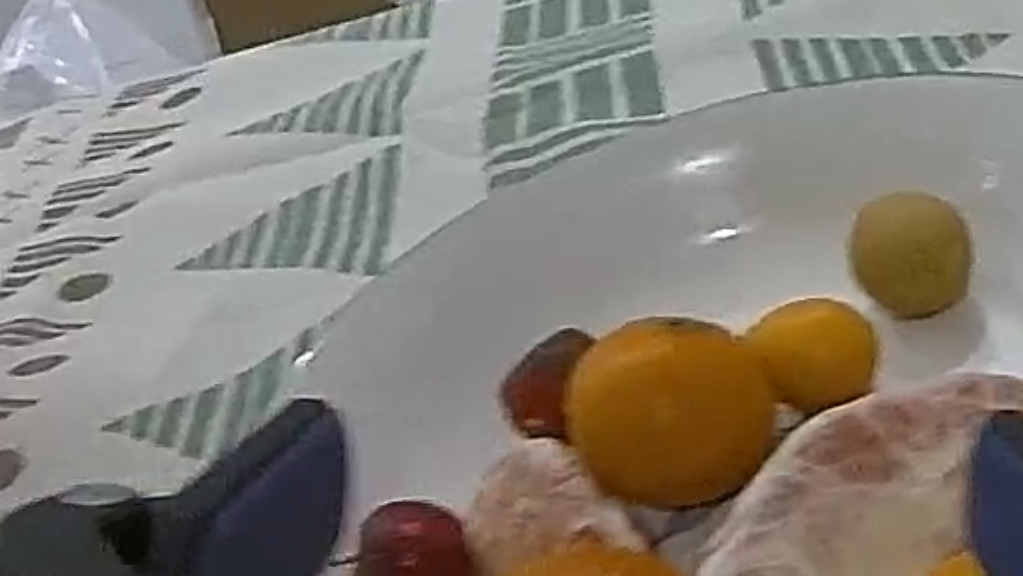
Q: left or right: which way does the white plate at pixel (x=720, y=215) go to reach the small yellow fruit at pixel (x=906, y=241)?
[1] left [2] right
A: 2
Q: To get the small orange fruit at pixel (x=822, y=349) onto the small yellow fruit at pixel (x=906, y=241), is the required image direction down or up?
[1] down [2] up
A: 2
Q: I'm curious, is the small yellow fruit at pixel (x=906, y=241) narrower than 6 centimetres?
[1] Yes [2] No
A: 1
